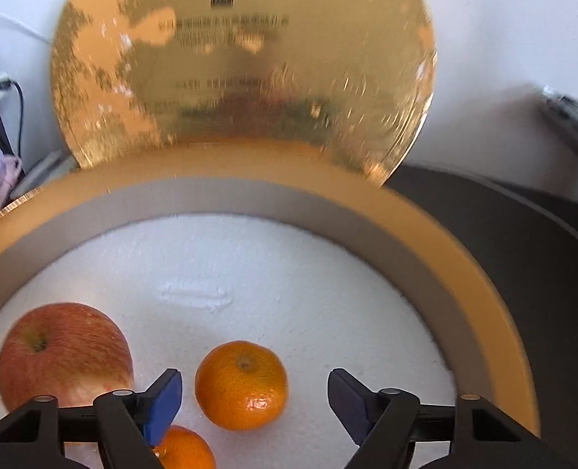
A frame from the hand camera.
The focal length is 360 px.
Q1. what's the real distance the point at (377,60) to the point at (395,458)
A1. Straight-line distance, the point at (377,60) to the point at (395,458): 0.294 meters.

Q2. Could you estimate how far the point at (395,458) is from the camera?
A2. The point at (395,458) lies at roughly 0.059 meters from the camera.

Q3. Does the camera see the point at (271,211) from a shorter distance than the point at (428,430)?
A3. nope

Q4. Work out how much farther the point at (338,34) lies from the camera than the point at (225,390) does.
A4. Measured from the camera, the point at (338,34) sits behind the point at (225,390) by 0.113 meters.

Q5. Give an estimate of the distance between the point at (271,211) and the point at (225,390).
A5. distance from the point at (271,211) to the point at (225,390) is roughly 0.169 meters

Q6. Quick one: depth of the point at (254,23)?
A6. Seen from the camera, the point at (254,23) lies at a depth of 0.271 meters.

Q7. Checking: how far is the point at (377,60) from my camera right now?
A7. The point at (377,60) has a depth from the camera of 0.276 meters.

